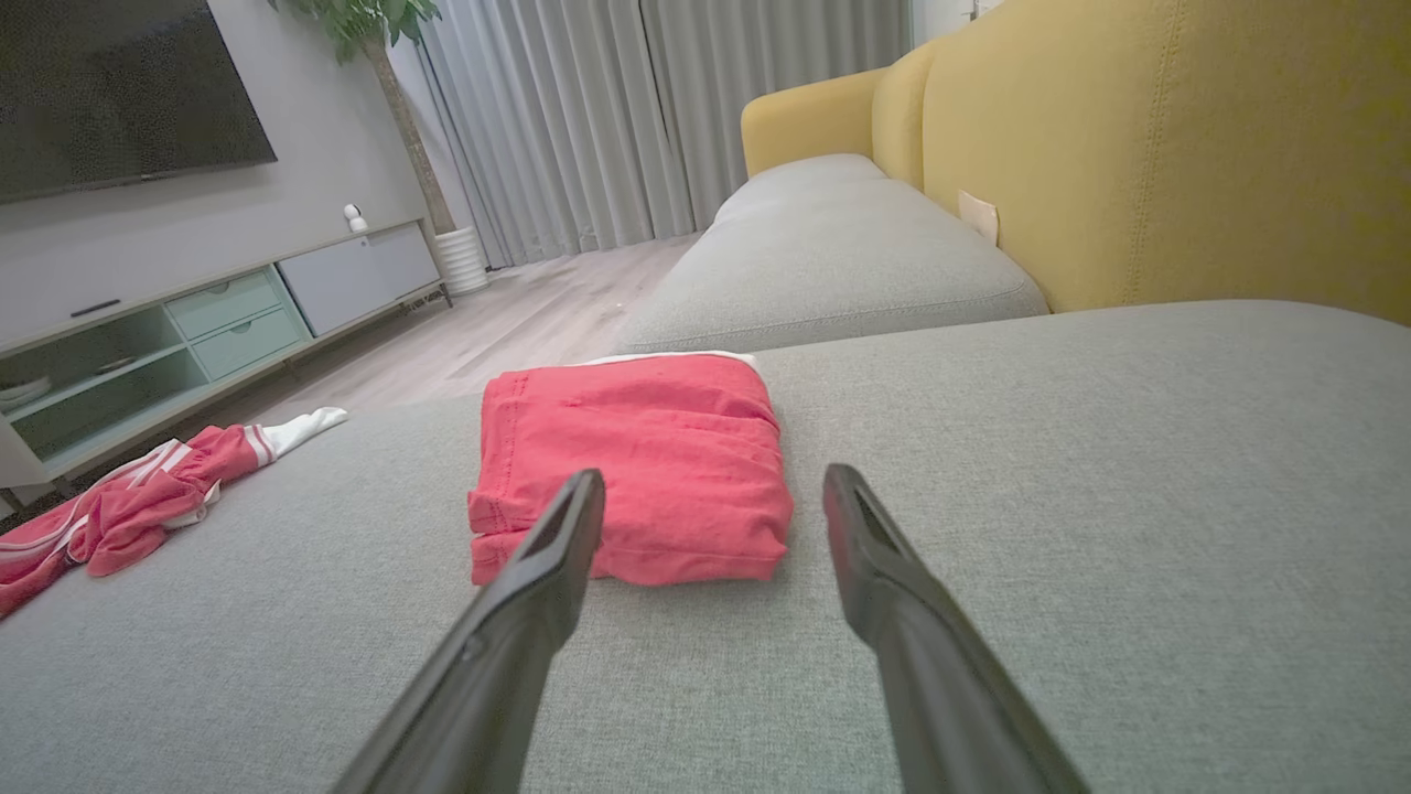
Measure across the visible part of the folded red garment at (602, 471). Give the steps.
True span ≈ 15.5 cm
Edges: (478, 478), (783, 463)
Apparent span = √((783 − 478)² + (478 − 463)²) = 305 px
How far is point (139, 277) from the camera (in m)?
1.961
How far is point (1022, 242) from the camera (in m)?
0.750
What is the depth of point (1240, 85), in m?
0.424
